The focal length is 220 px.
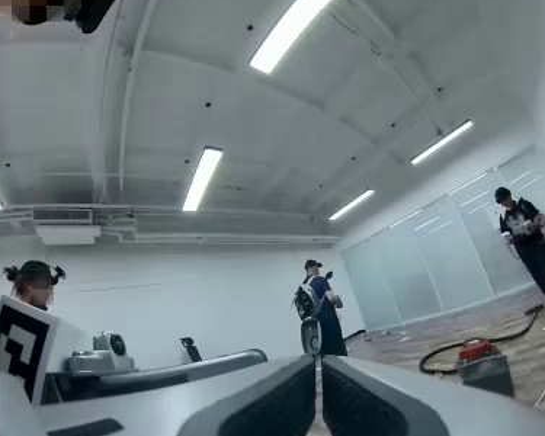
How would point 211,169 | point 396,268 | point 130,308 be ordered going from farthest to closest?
1. point 396,268
2. point 130,308
3. point 211,169

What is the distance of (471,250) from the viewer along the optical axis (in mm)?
3360

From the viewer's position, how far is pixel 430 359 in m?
1.801

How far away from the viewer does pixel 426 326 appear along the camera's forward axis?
3428 mm

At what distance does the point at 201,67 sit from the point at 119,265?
337.7 centimetres

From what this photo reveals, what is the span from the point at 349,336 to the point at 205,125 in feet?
18.910

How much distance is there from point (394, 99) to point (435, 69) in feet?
2.861

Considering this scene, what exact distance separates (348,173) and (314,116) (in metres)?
1.855

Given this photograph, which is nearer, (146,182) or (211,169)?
(211,169)

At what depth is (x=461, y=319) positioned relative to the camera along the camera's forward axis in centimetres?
279.5

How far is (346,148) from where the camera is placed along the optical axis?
14.589ft

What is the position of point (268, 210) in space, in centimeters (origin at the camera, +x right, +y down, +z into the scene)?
(-11.7, -21.1, 578.4)

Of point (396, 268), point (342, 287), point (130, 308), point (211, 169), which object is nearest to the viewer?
point (211, 169)

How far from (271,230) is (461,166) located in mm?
4697

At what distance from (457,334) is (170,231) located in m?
5.308

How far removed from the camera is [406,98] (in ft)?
10.918

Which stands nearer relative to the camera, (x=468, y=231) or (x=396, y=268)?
(x=468, y=231)

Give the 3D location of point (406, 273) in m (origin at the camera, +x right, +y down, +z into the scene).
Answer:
(3.224, 1.298, 4.560)

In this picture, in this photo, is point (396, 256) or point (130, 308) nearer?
point (130, 308)

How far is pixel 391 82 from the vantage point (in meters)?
3.037

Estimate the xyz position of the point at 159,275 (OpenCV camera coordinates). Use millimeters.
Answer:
(-2133, 997, 3883)

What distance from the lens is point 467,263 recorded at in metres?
3.404

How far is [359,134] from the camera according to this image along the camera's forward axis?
4016 mm
